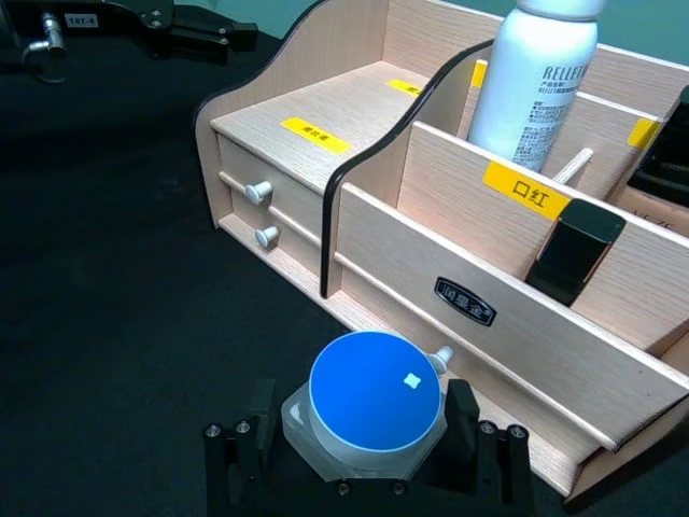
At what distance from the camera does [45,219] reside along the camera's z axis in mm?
312

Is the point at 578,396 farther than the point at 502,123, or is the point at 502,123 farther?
the point at 502,123

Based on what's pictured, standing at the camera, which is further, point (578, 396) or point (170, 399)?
point (170, 399)

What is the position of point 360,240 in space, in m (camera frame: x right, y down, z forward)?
(0.010, -0.009, 0.220)

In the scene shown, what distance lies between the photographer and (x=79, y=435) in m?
0.20

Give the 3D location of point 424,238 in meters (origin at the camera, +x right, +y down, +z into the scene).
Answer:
(0.036, -0.009, 0.187)

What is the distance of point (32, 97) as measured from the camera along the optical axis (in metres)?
0.45

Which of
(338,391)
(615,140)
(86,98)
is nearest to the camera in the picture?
(338,391)

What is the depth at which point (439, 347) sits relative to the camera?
8.86 inches

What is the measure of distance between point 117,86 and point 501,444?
20.68 inches

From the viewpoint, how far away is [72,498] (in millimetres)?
184

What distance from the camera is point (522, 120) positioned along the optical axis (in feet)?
0.66

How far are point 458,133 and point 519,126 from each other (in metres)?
0.08

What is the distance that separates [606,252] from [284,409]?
14.3 cm

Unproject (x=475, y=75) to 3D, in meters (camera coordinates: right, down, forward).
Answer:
(0.081, -0.111, 0.255)

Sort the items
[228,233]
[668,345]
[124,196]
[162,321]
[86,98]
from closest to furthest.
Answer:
[668,345]
[162,321]
[228,233]
[124,196]
[86,98]

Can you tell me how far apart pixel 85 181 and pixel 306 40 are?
215 millimetres

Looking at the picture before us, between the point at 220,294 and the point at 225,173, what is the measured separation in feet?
0.27

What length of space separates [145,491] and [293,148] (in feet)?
0.61

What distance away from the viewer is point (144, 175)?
35.9cm

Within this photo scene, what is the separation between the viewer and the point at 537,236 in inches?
8.33

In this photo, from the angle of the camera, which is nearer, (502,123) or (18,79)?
(502,123)

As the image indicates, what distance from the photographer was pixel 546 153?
21.8 cm
